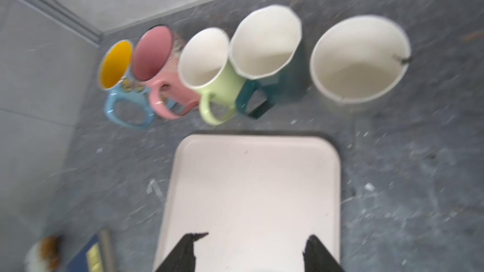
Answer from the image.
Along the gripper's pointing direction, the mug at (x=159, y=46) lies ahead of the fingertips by 273 millimetres.
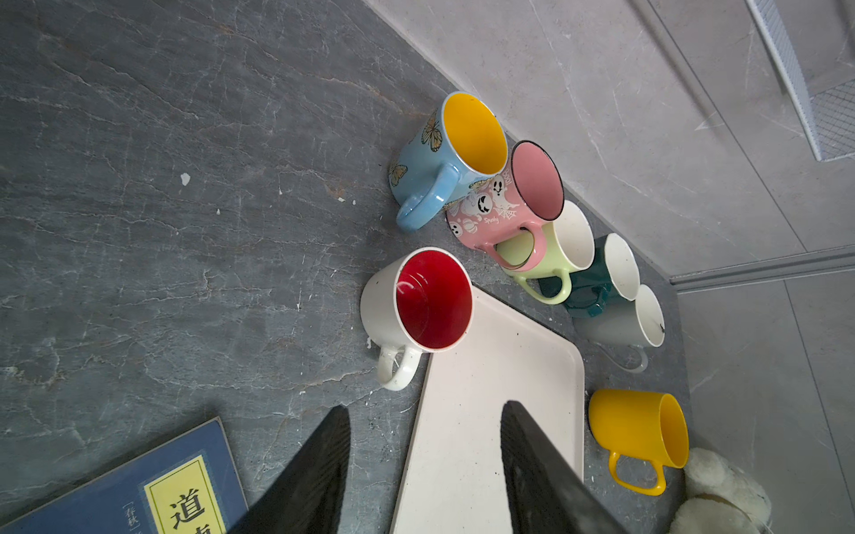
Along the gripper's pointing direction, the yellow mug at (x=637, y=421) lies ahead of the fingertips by 196 millimetres.
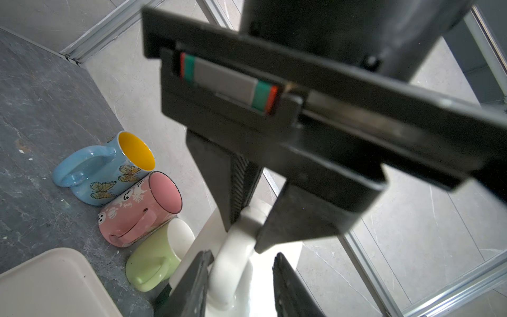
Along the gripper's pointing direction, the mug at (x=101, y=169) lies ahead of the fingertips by 179 millimetres.
